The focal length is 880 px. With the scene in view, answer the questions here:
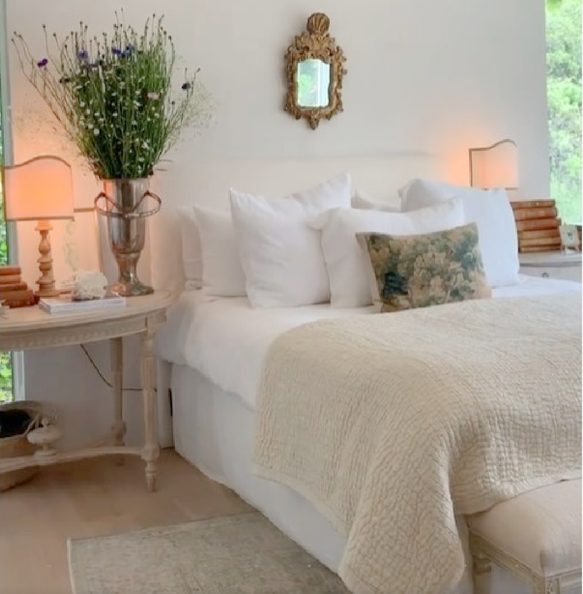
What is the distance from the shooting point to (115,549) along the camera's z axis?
268cm

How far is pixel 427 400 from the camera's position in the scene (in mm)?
1967

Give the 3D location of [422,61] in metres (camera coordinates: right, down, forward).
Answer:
(0.63, -1.13, 4.20)

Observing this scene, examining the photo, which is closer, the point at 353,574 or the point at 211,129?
the point at 353,574

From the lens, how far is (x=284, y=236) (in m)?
3.21

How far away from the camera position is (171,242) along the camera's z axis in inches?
142

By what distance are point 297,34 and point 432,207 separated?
3.58 ft

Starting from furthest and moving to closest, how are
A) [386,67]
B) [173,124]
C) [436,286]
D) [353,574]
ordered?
[386,67], [173,124], [436,286], [353,574]

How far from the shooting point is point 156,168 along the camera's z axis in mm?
3561

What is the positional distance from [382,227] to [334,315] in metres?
0.42

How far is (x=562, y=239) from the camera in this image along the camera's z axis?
14.2 ft

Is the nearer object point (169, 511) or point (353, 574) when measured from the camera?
point (353, 574)

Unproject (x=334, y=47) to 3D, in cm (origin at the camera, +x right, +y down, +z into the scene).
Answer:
(19, -112, 393)

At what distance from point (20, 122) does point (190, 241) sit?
31.2 inches

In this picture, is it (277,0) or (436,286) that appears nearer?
(436,286)

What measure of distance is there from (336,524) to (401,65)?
262cm

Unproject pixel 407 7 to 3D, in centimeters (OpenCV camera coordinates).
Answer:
(55, -136, 413)

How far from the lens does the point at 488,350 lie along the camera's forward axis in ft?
7.20

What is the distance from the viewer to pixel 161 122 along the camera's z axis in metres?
3.28

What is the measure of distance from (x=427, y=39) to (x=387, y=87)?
32 centimetres

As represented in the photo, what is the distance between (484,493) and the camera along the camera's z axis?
1.92m

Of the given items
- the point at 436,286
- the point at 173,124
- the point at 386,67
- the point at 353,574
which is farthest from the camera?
the point at 386,67

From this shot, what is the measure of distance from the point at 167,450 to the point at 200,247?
2.87 ft
